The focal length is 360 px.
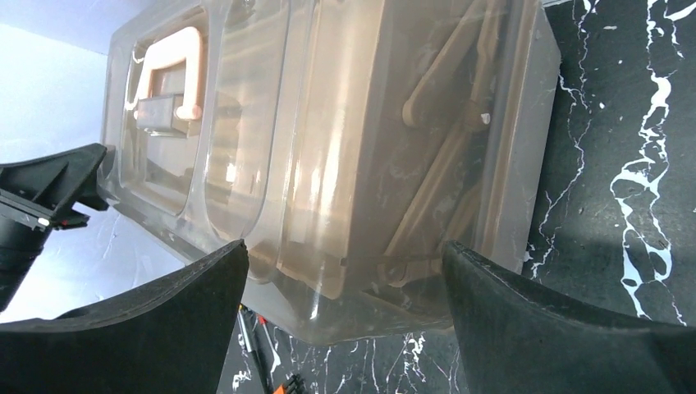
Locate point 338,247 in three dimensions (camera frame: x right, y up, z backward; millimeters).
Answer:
(-4, -17, -126)

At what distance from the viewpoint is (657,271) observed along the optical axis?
222mm

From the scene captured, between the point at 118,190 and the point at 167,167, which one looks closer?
the point at 167,167

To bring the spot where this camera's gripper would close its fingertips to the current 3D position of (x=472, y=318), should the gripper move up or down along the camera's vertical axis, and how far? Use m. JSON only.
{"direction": "down", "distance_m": 0.019}

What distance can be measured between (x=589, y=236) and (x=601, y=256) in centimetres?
1.5

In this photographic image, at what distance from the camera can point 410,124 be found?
0.455ft

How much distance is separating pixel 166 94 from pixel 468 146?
7.76 inches

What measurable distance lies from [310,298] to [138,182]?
0.230m

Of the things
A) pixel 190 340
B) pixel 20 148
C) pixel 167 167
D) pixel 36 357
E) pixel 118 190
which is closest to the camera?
pixel 36 357

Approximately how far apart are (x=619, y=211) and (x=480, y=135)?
138mm

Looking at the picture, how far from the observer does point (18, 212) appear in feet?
1.087

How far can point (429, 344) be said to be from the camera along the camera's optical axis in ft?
1.091

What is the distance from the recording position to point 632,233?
23.1 cm

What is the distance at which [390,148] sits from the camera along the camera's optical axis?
0.437 ft

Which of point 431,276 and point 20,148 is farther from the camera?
point 20,148

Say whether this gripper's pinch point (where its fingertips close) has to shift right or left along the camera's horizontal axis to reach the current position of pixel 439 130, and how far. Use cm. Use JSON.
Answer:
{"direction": "right", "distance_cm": 4.1}

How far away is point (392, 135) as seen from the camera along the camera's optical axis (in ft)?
0.435

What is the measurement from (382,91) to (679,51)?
0.224 m

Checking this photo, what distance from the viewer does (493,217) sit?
0.197 m

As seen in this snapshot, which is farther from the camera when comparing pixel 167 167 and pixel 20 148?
pixel 20 148

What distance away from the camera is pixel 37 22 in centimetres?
50.6

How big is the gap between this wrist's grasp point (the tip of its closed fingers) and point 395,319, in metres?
0.038

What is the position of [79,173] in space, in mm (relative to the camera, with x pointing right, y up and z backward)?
(-268, 27, -350)

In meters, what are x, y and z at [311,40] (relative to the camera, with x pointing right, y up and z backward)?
(-0.014, 0.060, -0.133)

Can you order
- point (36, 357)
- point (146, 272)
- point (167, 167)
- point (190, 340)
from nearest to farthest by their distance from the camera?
point (36, 357)
point (190, 340)
point (167, 167)
point (146, 272)

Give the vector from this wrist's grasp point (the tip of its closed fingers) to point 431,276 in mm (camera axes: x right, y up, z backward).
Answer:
(39, -15, -11)

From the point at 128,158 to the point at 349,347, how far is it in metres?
0.297
